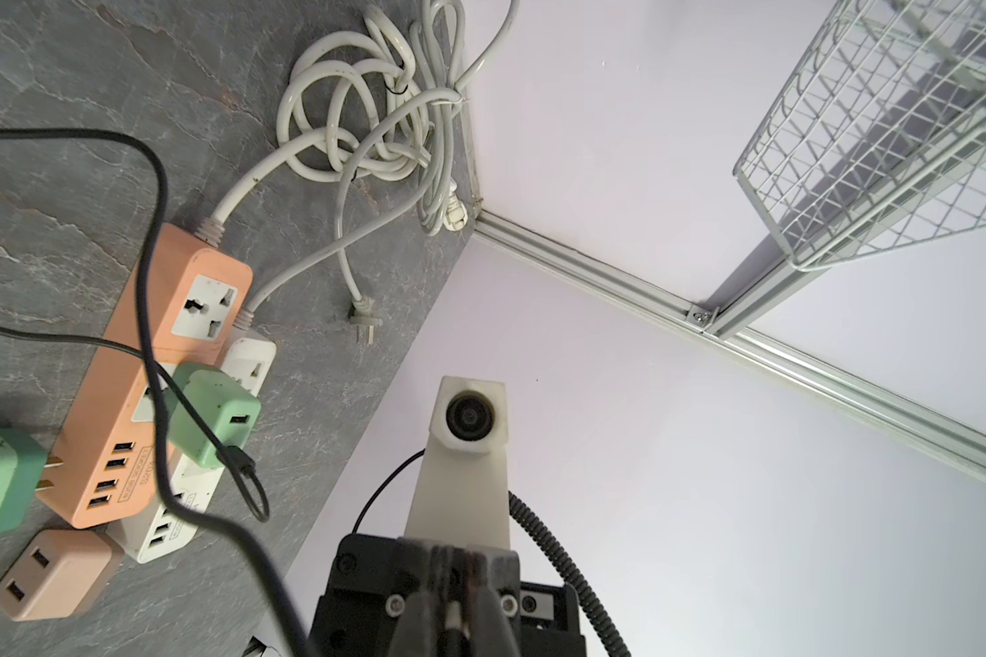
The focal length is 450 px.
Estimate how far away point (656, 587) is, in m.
0.641
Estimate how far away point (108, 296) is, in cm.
23.4
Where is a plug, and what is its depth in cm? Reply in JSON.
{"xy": [54, 582], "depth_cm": 25.2}
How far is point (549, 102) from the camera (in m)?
0.486
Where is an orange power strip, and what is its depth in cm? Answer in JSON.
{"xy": [104, 479], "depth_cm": 24.4}
